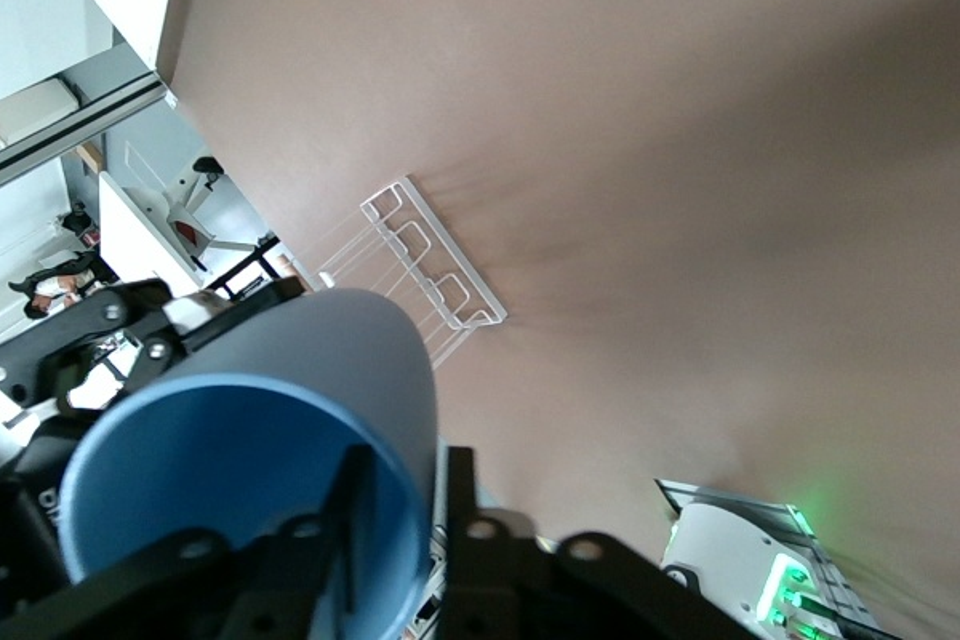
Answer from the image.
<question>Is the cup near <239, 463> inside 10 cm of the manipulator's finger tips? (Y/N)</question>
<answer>Y.</answer>
